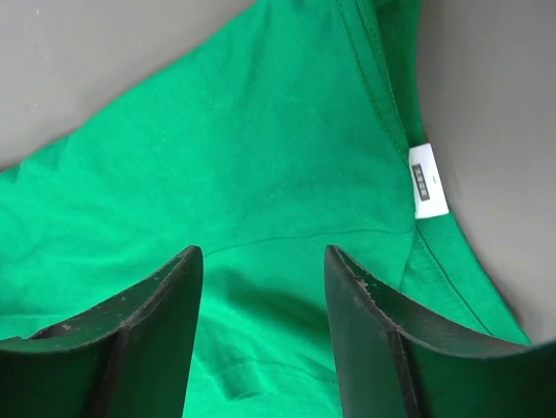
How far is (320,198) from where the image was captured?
0.194 meters

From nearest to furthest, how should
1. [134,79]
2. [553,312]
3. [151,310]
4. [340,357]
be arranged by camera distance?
[151,310], [340,357], [553,312], [134,79]

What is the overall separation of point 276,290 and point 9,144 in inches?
9.64

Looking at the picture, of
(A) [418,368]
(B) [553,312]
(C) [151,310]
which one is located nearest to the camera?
(A) [418,368]

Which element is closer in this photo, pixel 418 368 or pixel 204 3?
pixel 418 368

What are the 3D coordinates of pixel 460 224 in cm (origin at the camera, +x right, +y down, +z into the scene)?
(7.9, 0.6, 17.7)

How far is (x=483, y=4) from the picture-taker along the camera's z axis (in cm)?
14.3

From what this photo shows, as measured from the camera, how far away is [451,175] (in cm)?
17.1

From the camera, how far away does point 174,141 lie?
0.224 metres

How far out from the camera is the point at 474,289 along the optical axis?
181 mm

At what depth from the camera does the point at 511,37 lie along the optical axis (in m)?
0.144

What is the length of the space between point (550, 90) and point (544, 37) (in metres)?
0.018

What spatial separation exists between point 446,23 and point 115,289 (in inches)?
10.87

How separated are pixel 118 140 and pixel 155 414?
0.189m

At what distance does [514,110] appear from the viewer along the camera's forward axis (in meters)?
0.151

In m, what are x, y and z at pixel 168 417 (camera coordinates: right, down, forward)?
(-0.026, 0.050, 0.098)

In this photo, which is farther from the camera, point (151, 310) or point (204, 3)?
point (204, 3)

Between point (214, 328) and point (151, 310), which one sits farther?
point (214, 328)

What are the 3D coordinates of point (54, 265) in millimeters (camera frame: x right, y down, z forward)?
(-189, 47, 337)

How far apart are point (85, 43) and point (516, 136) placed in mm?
234

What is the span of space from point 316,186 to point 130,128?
11.7 cm

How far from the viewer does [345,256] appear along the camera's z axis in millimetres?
132

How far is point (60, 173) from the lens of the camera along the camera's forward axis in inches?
10.70
